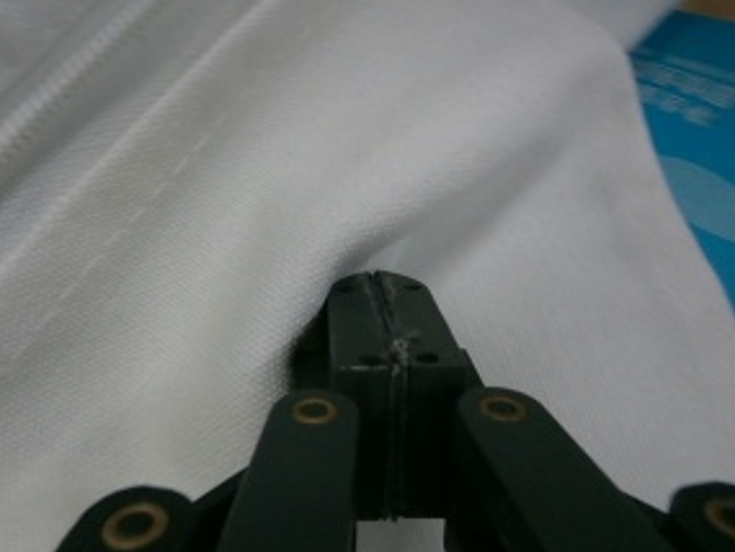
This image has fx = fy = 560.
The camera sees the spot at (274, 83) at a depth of 116 millimeters.
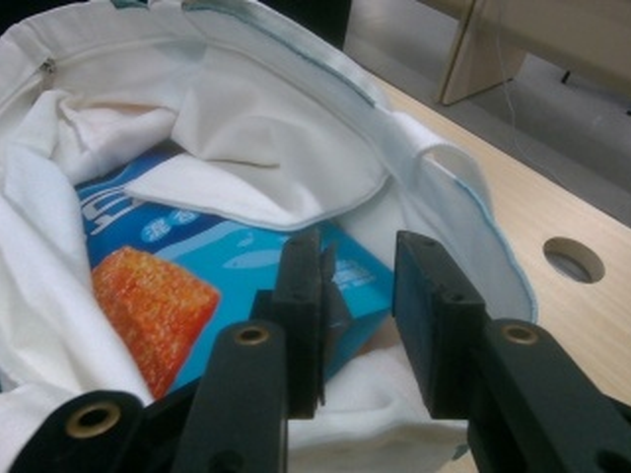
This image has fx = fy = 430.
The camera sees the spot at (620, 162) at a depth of 1838 millimeters.
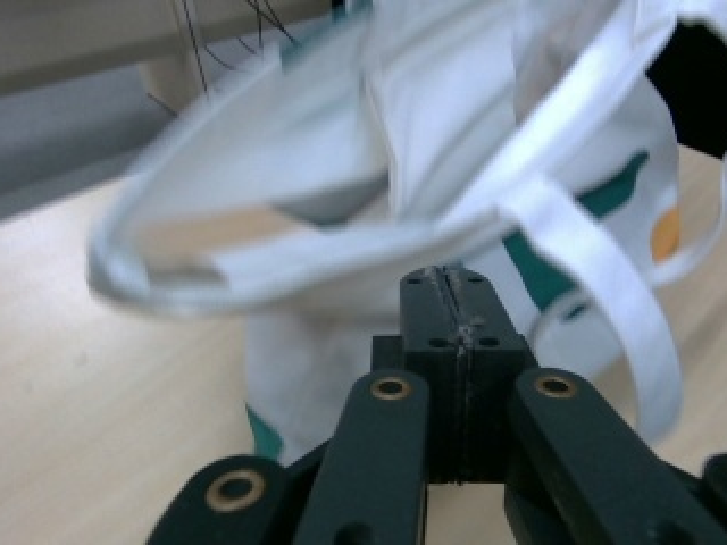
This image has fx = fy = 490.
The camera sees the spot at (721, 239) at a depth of 426 millimeters.
